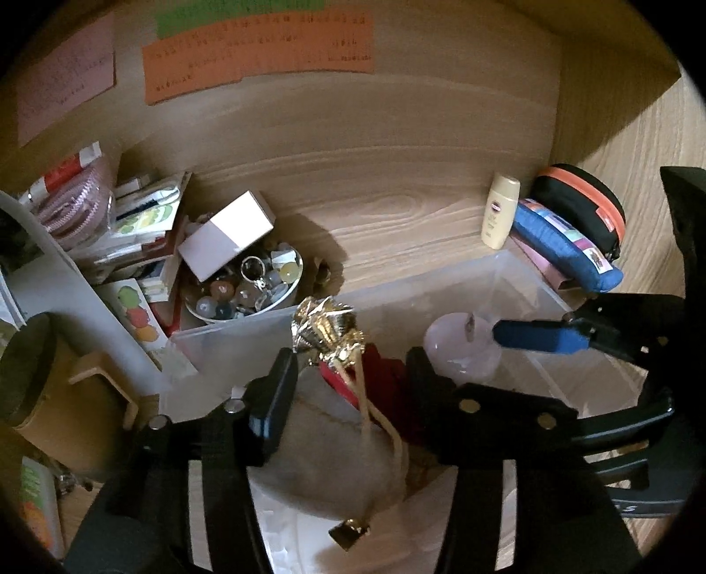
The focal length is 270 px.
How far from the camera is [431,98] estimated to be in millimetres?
227

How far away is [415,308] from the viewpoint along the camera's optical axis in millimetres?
195

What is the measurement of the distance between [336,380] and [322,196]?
0.21 meters

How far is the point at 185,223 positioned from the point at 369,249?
20.3 centimetres

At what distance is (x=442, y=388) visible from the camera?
8.7cm

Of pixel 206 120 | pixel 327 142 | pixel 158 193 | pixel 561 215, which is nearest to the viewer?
pixel 158 193

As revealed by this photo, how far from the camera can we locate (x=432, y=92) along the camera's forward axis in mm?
222

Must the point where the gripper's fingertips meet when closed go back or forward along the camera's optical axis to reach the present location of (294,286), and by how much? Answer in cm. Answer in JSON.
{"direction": "forward", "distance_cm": 7.5}

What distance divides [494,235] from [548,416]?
315mm

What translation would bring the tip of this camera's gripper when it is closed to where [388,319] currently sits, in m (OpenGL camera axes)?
(0.026, 0.011, -0.060)

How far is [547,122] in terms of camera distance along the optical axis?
10.88 inches

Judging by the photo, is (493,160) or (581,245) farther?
(493,160)

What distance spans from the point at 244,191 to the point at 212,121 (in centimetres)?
7.6

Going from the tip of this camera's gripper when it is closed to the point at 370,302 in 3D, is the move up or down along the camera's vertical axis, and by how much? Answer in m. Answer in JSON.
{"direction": "up", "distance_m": 0.024}

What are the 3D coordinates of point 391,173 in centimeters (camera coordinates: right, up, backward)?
(4.1, 11.9, -27.1)

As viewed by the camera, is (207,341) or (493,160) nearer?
(207,341)

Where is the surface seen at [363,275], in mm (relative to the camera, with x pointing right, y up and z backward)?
(12, 12, -301)

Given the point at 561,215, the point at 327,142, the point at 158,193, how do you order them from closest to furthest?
the point at 158,193, the point at 327,142, the point at 561,215

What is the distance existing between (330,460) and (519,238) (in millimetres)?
369

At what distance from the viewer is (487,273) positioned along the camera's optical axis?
202 mm

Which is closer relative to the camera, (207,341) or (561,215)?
(207,341)

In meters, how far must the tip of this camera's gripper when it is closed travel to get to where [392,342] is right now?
0.09

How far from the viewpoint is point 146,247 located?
124 millimetres

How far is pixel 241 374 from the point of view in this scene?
17.5cm

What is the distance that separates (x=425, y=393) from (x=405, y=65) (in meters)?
0.28

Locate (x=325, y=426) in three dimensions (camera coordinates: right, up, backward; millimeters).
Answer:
(-10, -54, -95)

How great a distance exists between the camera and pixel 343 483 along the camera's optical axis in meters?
0.08
